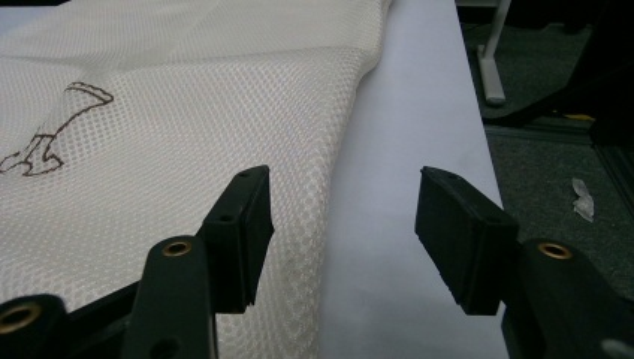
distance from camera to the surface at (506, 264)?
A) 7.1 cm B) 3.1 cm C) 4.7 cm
A) 7.1 cm
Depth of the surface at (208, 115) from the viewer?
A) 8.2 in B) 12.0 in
A) 8.2 in
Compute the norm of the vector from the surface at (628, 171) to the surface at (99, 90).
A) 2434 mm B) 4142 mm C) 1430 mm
C) 1430 mm
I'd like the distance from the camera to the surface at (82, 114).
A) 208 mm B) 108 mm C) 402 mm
A) 208 mm
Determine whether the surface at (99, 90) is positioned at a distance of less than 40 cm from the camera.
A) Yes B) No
A) Yes
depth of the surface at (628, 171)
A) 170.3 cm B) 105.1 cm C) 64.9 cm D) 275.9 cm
B) 105.1 cm
